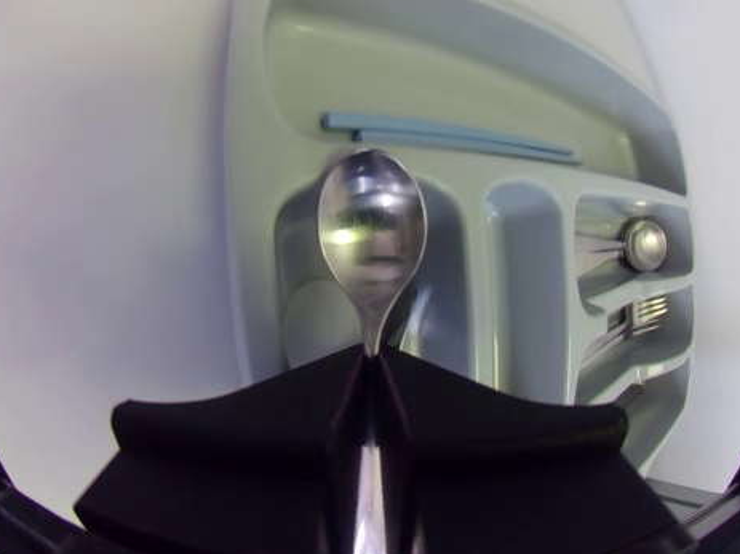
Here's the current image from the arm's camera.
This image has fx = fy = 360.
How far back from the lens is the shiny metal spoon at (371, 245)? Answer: 9.5 centimeters or so.
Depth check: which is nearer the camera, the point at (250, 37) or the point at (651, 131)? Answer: Looks like the point at (250, 37).
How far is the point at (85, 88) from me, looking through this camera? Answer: It's about 8.6 centimeters away.
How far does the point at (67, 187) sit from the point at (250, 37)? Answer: ~7.7 centimeters
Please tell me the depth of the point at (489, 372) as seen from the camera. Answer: Approximately 11.4 centimeters.
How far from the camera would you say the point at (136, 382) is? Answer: The depth is 9.9 centimeters.
